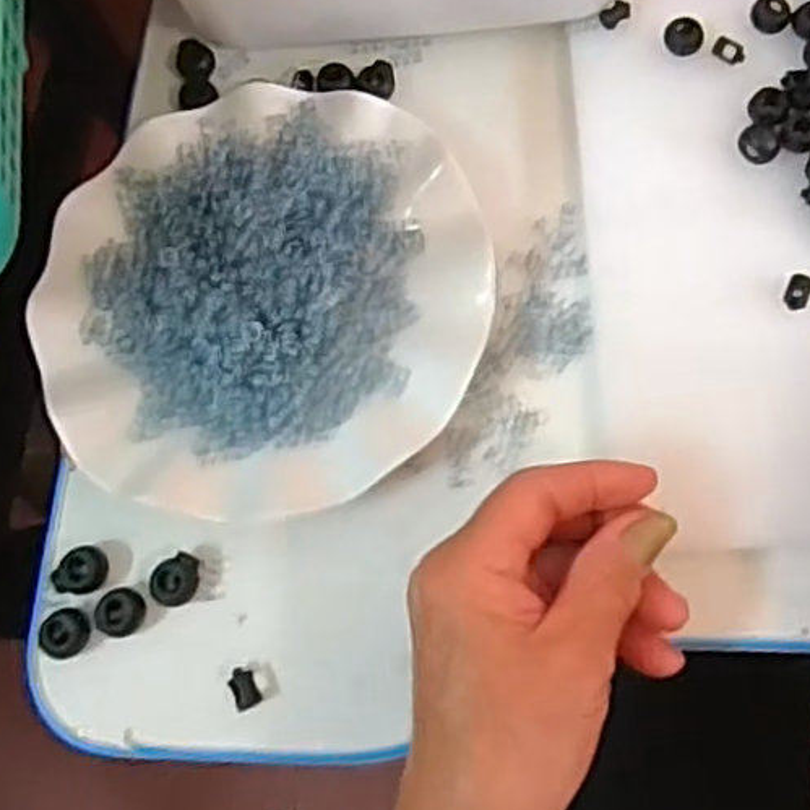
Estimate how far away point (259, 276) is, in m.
0.40
